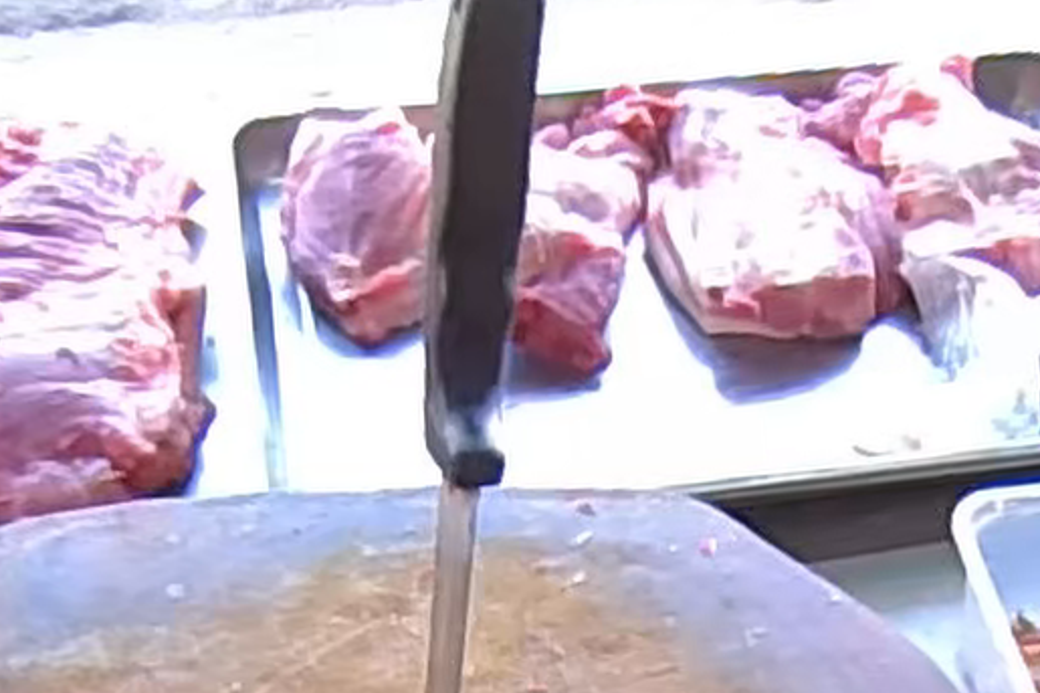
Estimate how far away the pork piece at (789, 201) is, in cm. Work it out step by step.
Endpoints: (645, 216), (893, 216)
Real size ≈ 15.0 cm
Size in the image = 893 − 645 = 248 px
Focal length ≈ 1500 px
Distance from the camera = focal length × real size / size in the image = 1500 × 15.0 / 248 = 90.7 cm
